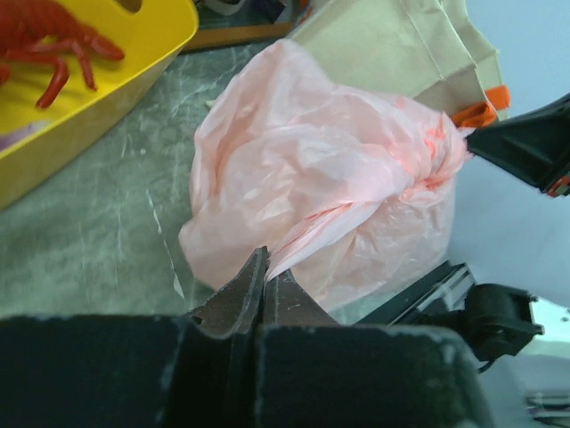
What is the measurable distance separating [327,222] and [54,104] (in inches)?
11.54

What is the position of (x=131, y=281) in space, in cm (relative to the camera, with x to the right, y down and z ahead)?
(-12.7, 5.4, 29.0)

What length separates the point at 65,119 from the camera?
0.186m

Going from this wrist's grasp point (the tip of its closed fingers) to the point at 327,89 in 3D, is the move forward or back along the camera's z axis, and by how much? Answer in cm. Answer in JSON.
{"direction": "forward", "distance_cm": 3.2}

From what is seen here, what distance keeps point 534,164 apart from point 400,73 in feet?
0.483

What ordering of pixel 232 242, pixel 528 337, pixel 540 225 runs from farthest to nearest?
pixel 540 225, pixel 528 337, pixel 232 242

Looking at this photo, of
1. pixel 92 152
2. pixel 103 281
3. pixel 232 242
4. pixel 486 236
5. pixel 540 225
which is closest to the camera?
pixel 232 242

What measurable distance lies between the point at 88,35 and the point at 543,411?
3.118 ft

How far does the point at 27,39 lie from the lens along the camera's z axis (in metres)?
0.258

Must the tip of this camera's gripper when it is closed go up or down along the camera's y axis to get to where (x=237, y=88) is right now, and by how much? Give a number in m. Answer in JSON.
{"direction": "up", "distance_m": 0.088}

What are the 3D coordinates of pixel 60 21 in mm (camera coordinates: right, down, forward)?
(-184, -160, 284)

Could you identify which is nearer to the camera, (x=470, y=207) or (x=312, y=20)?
(x=312, y=20)

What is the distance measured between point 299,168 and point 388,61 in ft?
0.813

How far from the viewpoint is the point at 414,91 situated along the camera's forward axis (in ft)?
1.047

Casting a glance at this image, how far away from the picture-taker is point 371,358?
0.032 meters

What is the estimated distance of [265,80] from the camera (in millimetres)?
188

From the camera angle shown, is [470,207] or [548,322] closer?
[548,322]

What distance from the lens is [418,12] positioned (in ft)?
1.046

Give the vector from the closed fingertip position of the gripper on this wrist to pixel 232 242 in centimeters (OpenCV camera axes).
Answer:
(-1.8, -0.5, 1.3)

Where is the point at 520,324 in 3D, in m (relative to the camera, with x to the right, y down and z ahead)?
(0.288, 0.131, 0.419)

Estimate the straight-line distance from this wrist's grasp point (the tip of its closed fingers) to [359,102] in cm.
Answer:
9.2

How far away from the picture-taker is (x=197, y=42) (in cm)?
43.5

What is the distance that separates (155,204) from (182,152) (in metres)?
0.076

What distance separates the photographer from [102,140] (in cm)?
32.4

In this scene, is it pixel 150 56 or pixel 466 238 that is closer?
pixel 150 56

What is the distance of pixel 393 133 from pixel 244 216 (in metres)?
0.088

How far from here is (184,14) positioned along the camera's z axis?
0.988 ft
